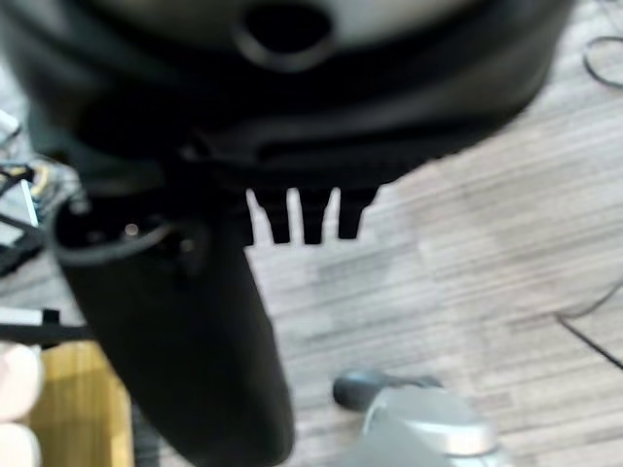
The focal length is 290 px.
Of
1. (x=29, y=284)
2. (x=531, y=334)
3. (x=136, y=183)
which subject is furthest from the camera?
(x=29, y=284)

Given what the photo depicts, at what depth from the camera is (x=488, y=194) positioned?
56.2 centimetres

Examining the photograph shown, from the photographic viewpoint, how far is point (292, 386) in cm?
55.8

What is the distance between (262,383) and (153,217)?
5.8 centimetres

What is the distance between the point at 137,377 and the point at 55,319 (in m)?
0.835

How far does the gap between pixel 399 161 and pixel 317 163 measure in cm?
1.7

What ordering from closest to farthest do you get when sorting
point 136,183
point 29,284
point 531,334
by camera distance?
point 136,183, point 531,334, point 29,284

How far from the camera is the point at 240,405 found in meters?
0.086

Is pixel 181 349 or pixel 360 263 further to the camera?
pixel 360 263

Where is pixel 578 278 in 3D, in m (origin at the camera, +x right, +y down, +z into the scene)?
(0.458, 0.058, 0.493)

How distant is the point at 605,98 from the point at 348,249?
580 mm

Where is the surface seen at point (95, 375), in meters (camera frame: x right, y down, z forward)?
(-0.391, 0.241, 0.542)

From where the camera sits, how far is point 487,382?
1.594 ft

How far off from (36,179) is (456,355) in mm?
1145

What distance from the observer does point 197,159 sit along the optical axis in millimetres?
58

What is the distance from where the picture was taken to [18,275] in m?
0.771

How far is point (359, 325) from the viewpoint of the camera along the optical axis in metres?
0.556

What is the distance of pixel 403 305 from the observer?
1.790ft

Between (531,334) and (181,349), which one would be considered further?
(531,334)

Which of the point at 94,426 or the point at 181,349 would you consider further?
the point at 94,426

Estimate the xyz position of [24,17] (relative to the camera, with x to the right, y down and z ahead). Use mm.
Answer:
(-39, -31, 39)

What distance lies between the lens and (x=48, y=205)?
806 millimetres

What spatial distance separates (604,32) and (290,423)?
937mm
